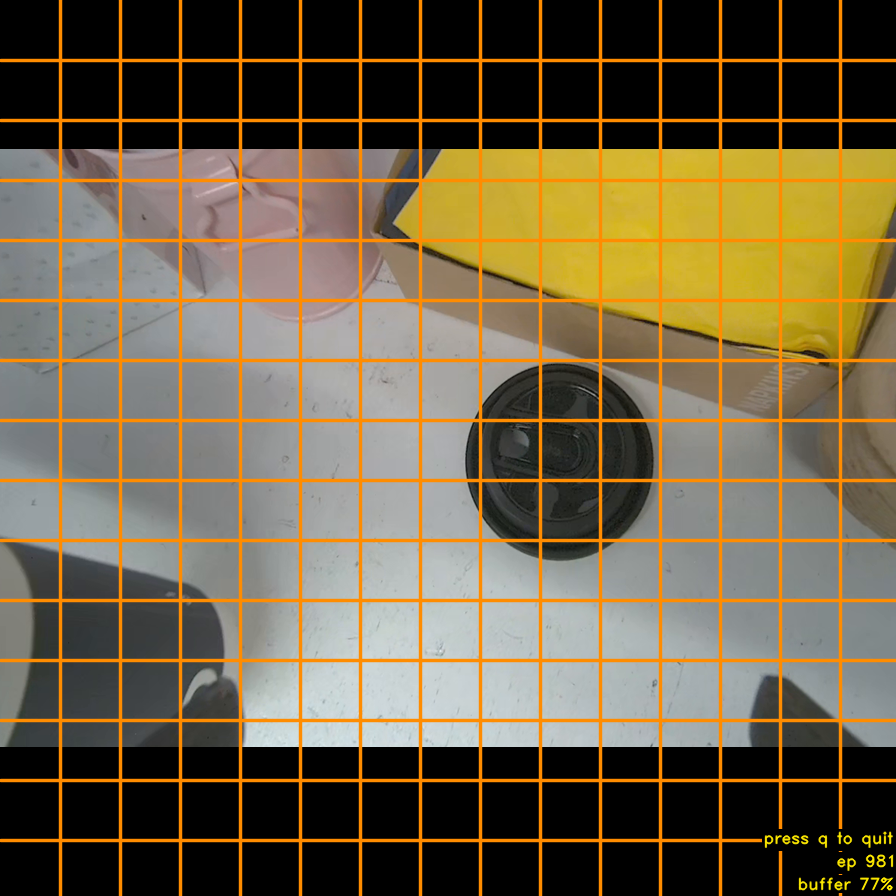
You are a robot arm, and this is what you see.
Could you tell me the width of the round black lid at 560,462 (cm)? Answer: 8.6 centimetres
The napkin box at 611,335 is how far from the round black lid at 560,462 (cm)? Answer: 5.8 centimetres
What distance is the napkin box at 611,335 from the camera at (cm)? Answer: 22.7 centimetres
